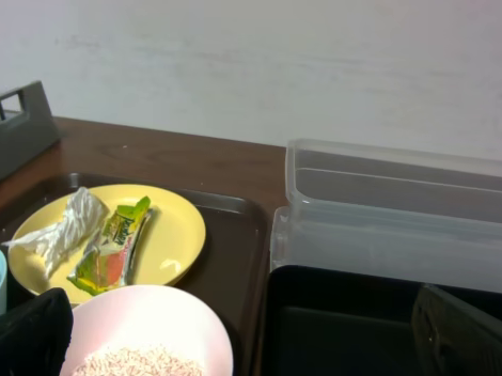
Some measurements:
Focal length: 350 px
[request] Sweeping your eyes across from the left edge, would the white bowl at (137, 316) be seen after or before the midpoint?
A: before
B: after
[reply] A
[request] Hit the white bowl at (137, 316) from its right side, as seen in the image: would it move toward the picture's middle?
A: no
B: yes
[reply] A
